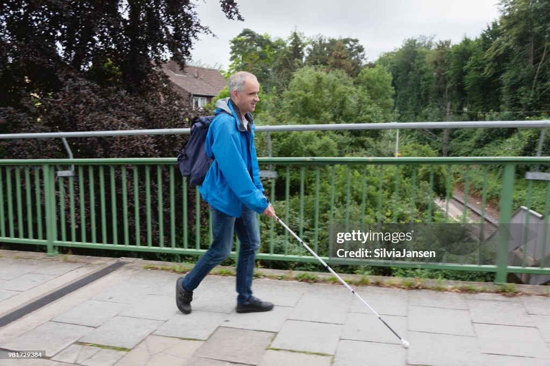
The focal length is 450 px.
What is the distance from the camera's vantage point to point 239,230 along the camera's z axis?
361 centimetres

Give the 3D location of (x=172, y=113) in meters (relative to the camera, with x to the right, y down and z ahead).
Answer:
(-1.83, -1.24, 8.00)

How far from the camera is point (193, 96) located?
10414mm

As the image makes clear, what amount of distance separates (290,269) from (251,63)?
63452mm

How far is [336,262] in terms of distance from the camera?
14.7 ft

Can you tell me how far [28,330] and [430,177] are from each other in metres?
3.81

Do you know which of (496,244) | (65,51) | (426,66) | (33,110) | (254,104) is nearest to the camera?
(254,104)

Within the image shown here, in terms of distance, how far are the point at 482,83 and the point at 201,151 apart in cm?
5942

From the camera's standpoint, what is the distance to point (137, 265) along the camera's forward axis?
4.94m

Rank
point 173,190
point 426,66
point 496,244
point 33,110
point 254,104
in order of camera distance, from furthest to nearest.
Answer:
1. point 426,66
2. point 33,110
3. point 173,190
4. point 496,244
5. point 254,104

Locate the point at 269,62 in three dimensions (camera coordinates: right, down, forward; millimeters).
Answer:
(-806, -19043, 70875)

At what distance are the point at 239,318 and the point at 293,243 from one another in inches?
78.4

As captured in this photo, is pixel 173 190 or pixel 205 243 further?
pixel 205 243

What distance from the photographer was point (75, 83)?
23.9 feet

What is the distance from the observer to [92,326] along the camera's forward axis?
11.4 feet

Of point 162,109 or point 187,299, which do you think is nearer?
point 187,299

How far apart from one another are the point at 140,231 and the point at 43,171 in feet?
5.48

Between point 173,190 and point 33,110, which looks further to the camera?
point 33,110

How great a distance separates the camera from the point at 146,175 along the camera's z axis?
4.96 meters

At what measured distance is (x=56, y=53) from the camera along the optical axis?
26.2ft

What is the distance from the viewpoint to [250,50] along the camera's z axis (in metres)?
69.2

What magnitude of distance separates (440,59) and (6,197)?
7935 centimetres

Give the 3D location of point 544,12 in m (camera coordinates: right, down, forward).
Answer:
(25.83, -16.35, 43.03)
